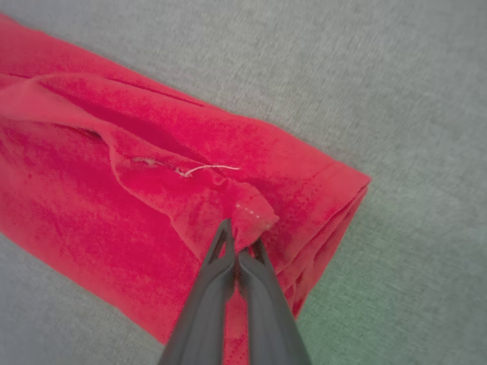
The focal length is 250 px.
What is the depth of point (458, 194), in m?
0.121
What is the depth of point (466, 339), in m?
0.113
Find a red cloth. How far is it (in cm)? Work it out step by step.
Position in the image: (55, 138)
Opposite edges: (64, 274), (145, 77)
Span in pixels = √((145 - 64)² + (274 - 77)²) = 213 px
True span ≈ 13.5 cm
Depth = focal length · true span / span in pixels = 250 · 13.5 / 213 = 15.8 cm
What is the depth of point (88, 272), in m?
0.151
